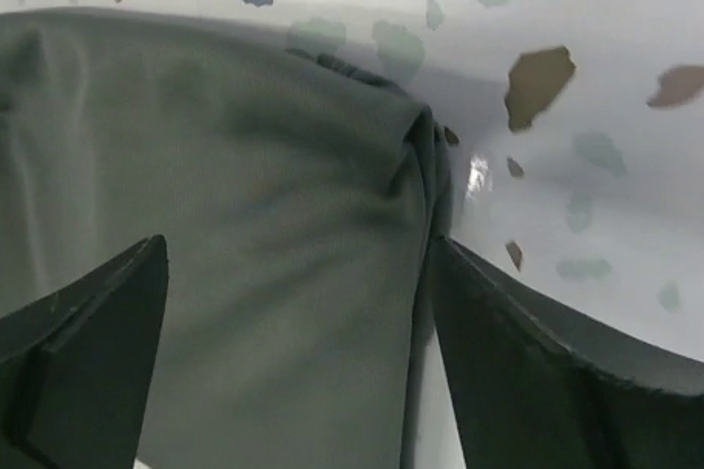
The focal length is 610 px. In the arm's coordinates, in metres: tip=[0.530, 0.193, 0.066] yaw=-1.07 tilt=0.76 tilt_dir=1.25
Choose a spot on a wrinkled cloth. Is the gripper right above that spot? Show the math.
Wrinkled cloth: pixel (287, 173)
Where the gripper would land: (373, 195)
Error right in the image ≈ -0.029 m
Error up in the image ≈ 0.002 m
Image right, in the arm's axes = (cos(yaw), sin(yaw)) = (cos(-1.07), sin(-1.07)) = (0.480, -0.877)
Image up, in the arm's axes = (-sin(yaw), cos(yaw)) = (0.877, 0.480)
Move = error right × image right + error up × image up = -0.029 × (0.480, -0.877) + 0.002 × (0.877, 0.480) = (-0.012, 0.026) m
New position = tip + move = (0.530, 0.193) + (-0.012, 0.026) = (0.518, 0.219) m
Length of the move = √((-0.012)² + 0.026²) = 0.029 m
Lined up (within 0.02 m)? 0.029 ≥ 0.02, so no
